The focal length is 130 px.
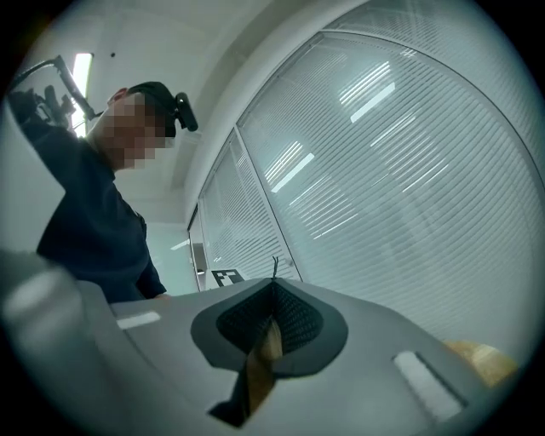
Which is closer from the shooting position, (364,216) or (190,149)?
(364,216)

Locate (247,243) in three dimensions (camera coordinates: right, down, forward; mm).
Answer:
(-177, 191, 846)

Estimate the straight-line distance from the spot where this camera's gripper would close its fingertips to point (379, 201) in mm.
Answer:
447

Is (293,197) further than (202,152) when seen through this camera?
No

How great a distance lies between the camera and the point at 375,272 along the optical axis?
34.7 cm

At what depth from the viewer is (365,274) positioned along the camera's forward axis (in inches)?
14.47

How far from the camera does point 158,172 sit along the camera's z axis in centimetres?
206.5

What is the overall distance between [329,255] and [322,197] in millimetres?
234

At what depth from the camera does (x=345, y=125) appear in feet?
1.402

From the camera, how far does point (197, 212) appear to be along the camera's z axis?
77.77 inches

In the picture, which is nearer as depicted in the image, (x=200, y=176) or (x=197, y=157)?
(x=200, y=176)

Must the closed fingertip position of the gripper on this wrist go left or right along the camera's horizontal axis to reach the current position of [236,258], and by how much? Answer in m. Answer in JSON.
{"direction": "left", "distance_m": 0.281}

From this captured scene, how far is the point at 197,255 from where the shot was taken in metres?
2.170

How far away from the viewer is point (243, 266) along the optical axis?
873 millimetres

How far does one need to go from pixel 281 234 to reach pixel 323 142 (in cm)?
47.2

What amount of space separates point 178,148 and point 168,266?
2.131m

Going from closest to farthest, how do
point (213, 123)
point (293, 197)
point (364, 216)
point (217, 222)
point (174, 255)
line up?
point (364, 216) → point (293, 197) → point (217, 222) → point (213, 123) → point (174, 255)

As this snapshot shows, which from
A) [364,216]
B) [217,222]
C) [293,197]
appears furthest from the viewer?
[217,222]

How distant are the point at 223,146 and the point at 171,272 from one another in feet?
7.141

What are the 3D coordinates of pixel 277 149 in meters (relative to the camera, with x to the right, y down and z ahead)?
(0.021, -0.384, 0.696)

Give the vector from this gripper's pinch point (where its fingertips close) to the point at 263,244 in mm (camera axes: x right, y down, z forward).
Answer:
(-51, 115, 622)

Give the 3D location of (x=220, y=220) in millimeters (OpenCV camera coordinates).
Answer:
(-500, 50, 1169)

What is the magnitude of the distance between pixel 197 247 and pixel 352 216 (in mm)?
2587

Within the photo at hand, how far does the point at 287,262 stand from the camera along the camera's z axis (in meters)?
0.594

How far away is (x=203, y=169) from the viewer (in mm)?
1587

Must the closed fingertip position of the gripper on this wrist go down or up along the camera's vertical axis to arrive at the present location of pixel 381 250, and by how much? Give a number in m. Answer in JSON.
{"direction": "down", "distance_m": 0.062}

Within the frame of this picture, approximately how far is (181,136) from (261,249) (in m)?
2.397
